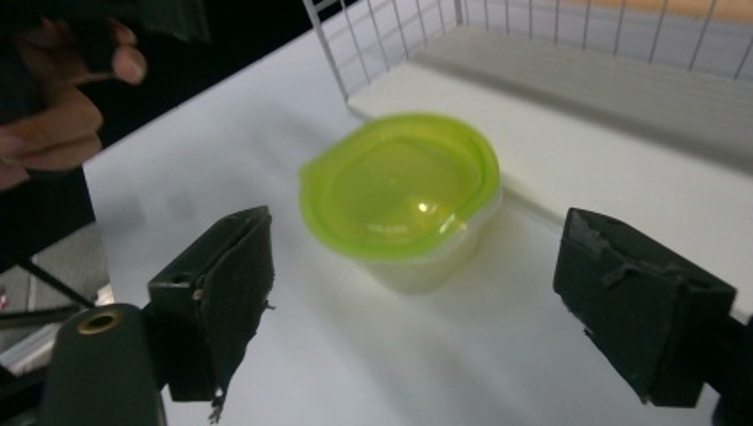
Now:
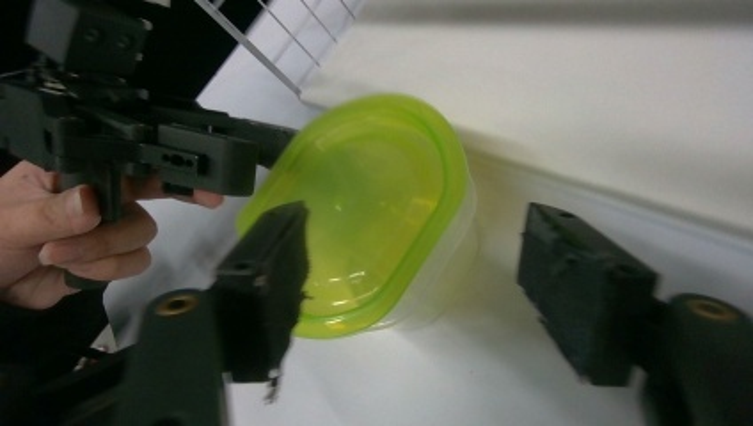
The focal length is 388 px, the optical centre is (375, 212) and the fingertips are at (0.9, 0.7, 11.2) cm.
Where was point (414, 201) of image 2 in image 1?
[448, 195]
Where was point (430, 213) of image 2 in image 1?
[458, 206]
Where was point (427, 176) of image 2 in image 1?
[466, 181]
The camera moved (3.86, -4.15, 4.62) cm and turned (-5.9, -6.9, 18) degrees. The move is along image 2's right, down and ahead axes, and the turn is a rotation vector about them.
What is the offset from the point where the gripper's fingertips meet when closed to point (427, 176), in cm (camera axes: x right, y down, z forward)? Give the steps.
Match in image 1: (466, 181)
Lens distortion: small
With the camera's turn undone = (466, 181) rotated by (5.9, 6.9, -18) degrees = (497, 103)
Parallax in y = 103 - 176 = -73 px
Pixels from centre = 103 - 212 = -109 px
Depth = (focal length × move down - pixels from centre × move ahead) / parallax = (388 × (-4.15) - (-109) × 4.62) / (-73) = (-1610.2 - (-503.58)) / (-73) = -1106.62 / (-73) = 15.2 cm
Right of the camera = (x - centre x) × depth / focal length = (427 - 375) × 15.2 / 388 = 2.0 cm
Down from the camera = (y - centre y) × depth / focal length = (176 - 212) × 15.2 / 388 = -1.4 cm
Offset = (right, down, depth) - fingertips = (2.0, -1.4, 15.2) - (0.9, 0.7, 11.2) = (1.1, -2.1, 4.0) cm
Is that point where the fingertips would close? no
